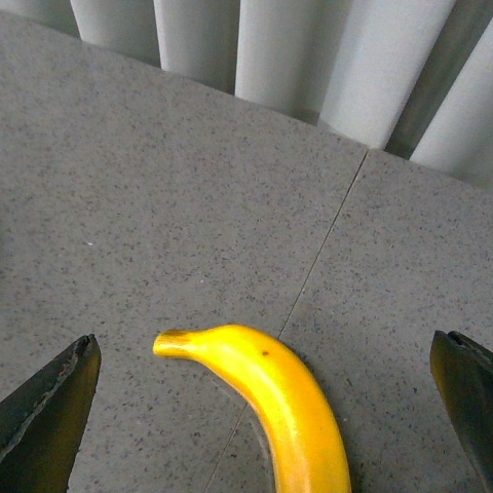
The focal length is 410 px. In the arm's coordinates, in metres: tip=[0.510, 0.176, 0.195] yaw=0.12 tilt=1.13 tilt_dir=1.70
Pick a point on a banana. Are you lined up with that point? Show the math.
Banana: pixel (252, 359)
Spot straight below the gripper: (234, 451)
Error right in the image ≈ 0.009 m
Error up in the image ≈ 0.041 m
Image right, in the arm's axes = (cos(yaw), sin(yaw)) = (cos(0.12), sin(0.12)) = (0.993, 0.120)
Image up, in the arm's axes = (-sin(yaw), cos(yaw)) = (-0.120, 0.993)
Move = error right * image right + error up * image up = 0.009 * (0.993, 0.120) + 0.041 * (-0.120, 0.993) = (0.004, 0.042) m
Target = tip + move = (0.510, 0.176) + (0.004, 0.042) = (0.514, 0.218) m
Length of the move = sqrt(0.004^2 + 0.042^2) = 0.042 m
Lined up (within 0.02 m)? 0.042 >= 0.02, so no
